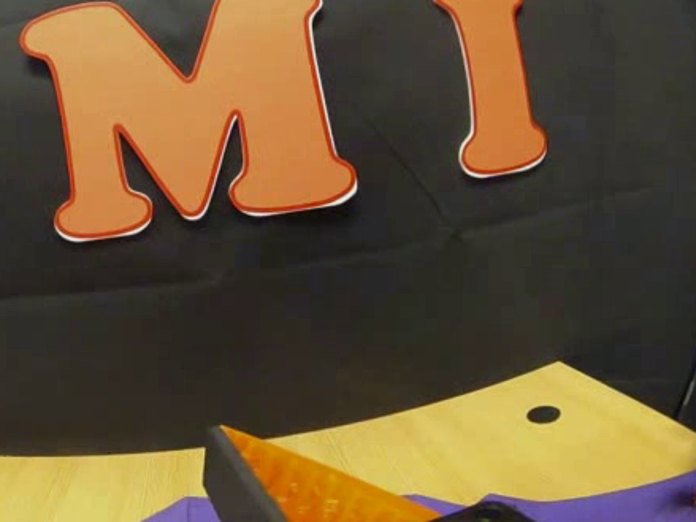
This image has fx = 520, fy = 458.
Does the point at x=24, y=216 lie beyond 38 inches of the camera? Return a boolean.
False
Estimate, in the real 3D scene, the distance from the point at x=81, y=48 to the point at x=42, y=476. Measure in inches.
29.0 inches
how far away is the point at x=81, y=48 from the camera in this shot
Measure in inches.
20.0 inches
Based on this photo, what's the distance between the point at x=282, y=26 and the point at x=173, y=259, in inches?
14.3 inches
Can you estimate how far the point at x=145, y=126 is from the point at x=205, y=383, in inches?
16.2 inches
